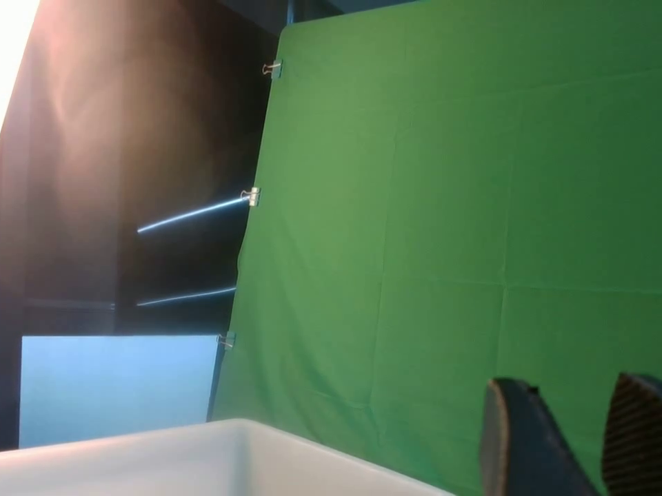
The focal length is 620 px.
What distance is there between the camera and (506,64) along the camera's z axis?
804 millimetres

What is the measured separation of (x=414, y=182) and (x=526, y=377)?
0.304 meters

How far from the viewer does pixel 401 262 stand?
2.837 feet

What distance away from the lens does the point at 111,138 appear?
106.6 centimetres

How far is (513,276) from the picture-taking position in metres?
0.756

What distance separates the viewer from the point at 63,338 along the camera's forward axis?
1016mm

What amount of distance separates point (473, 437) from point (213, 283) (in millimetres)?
617

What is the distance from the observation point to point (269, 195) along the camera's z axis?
41.31 inches

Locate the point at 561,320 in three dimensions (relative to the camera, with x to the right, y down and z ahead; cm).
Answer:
(26.4, 8.4, 71.2)

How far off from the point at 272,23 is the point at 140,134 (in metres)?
0.337

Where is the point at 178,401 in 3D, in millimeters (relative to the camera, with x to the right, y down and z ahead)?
(-281, 283, 1155)

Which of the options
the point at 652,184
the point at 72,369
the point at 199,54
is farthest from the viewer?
the point at 199,54

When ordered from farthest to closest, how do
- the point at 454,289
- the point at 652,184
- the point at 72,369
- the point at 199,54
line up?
the point at 199,54 > the point at 72,369 > the point at 454,289 > the point at 652,184

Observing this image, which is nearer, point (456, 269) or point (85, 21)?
point (456, 269)

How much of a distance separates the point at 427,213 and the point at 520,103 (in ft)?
0.596

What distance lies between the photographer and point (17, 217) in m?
0.960

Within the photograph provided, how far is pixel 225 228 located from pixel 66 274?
30.6cm

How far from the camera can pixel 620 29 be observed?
716mm

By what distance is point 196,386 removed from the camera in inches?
46.44

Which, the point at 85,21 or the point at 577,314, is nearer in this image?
the point at 577,314

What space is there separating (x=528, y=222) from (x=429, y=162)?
17.0 centimetres

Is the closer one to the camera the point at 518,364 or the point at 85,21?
the point at 518,364

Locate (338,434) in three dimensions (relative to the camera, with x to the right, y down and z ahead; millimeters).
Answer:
(10, 268, 894)
